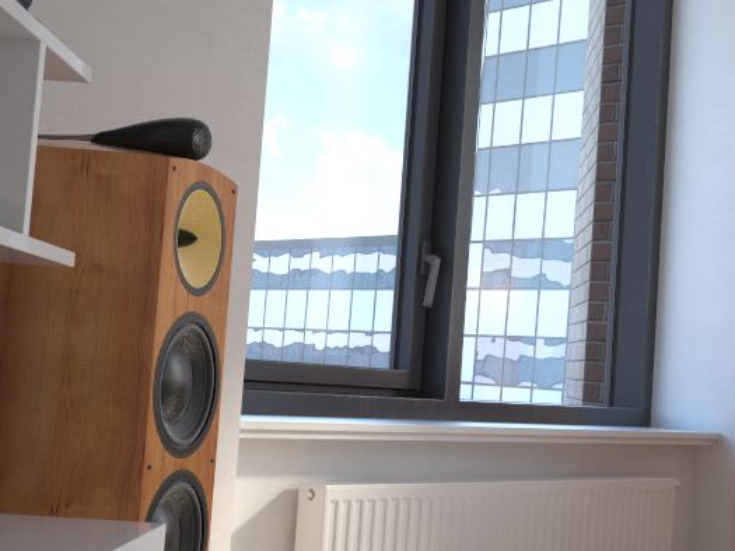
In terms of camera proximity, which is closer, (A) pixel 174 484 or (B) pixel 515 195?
(A) pixel 174 484

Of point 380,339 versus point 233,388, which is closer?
point 233,388

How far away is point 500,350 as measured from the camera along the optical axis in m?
3.84

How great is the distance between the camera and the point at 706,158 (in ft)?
13.5

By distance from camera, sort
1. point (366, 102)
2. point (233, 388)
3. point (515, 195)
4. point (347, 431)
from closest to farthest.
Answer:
point (233, 388) → point (347, 431) → point (366, 102) → point (515, 195)

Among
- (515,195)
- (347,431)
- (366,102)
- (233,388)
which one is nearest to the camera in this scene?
(233,388)

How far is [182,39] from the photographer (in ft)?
8.30

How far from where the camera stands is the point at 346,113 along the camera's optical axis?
11.3 ft

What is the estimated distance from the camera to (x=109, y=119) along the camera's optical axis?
242 centimetres

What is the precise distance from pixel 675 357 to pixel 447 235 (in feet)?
3.45

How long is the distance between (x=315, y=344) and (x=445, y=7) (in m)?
1.07

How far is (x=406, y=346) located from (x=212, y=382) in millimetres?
1587

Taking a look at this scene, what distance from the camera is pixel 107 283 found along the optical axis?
1801 millimetres

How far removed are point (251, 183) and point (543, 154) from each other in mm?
1589

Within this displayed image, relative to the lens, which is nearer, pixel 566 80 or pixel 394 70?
pixel 394 70

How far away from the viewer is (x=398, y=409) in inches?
133

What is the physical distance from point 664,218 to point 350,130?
52.1 inches

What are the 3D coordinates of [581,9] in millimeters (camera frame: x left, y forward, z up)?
(-718, 4128, 895)

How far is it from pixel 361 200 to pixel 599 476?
1.09m

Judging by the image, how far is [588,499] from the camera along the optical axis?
3.44 metres

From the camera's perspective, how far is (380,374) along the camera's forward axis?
3.43 metres

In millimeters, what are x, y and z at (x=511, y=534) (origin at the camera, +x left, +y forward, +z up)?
(-378, 3229, -682)

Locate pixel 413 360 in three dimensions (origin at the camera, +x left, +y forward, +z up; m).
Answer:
(-0.13, 3.52, -0.24)
